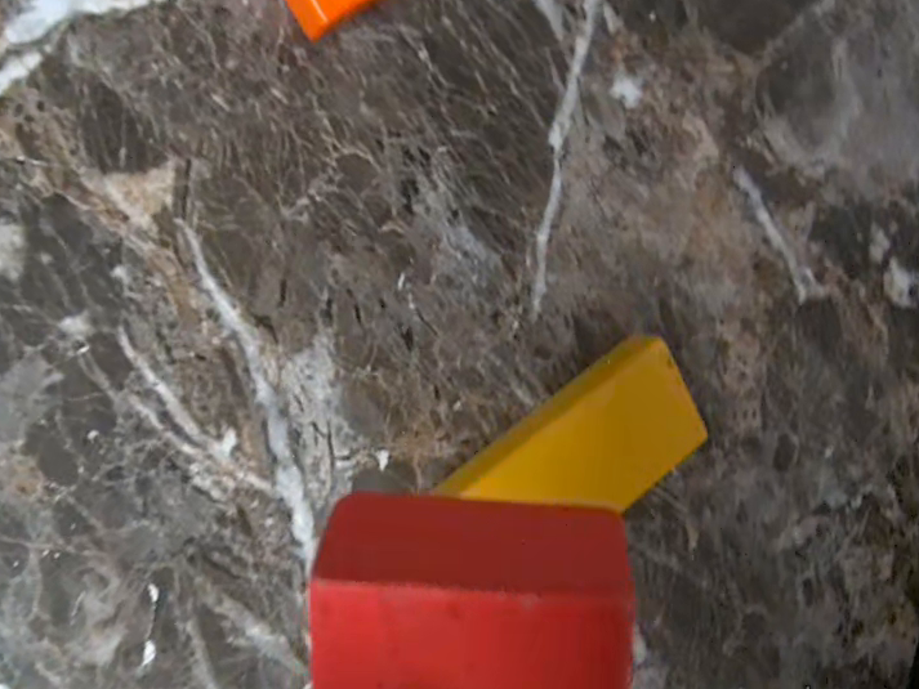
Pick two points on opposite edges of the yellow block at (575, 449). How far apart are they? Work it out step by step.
Physical size ≈ 3.2 cm
Endpoints: (541, 406), (623, 509)
Apparent size = √((623 - 541)² + (509 - 406)²) = 132 px
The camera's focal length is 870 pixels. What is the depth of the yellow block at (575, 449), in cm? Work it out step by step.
Distance from the camera = focal length × physical size / apparent size = 870 × 3.2 / 132 = 21.1 cm
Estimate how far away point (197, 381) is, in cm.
19.3
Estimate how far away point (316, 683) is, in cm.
7.9
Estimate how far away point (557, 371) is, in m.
0.226
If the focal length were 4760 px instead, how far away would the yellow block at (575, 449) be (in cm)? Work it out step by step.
Distance from the camera = focal length × physical size / apparent size = 4760 × 3.2 / 132 = 115.4 cm
